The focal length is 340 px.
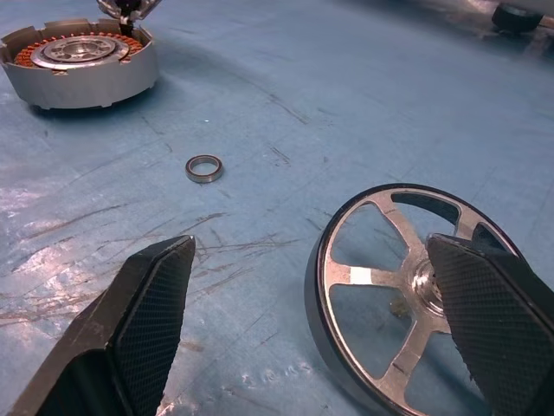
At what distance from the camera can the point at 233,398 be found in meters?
0.114

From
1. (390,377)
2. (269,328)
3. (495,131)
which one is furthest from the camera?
(495,131)

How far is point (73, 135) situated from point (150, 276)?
18.0cm

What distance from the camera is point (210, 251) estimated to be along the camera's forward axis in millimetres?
155

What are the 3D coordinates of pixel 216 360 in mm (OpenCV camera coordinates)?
(-20, 54, 122)

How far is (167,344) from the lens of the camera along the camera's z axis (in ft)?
0.257

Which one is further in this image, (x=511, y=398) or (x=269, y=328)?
(x=269, y=328)

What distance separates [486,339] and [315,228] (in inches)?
3.92

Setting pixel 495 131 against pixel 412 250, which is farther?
pixel 495 131

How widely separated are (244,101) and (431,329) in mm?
199

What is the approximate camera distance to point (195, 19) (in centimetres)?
37.2

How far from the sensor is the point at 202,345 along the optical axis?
0.126 meters

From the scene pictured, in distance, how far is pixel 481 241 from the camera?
0.140m

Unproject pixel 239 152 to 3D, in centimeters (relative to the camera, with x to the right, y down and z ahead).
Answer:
(-2.1, -3.5, 20.8)

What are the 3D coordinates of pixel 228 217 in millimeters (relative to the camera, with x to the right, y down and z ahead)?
(-22, 4, 170)

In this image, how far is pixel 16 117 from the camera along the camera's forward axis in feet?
0.723

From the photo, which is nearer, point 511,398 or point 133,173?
point 511,398

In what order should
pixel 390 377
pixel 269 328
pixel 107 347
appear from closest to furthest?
pixel 107 347 → pixel 390 377 → pixel 269 328

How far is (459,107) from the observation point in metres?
0.271

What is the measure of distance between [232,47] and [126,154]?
18.0 centimetres

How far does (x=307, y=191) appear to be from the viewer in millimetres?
187

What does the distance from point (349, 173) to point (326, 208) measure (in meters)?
0.034

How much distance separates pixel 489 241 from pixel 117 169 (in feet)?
0.612
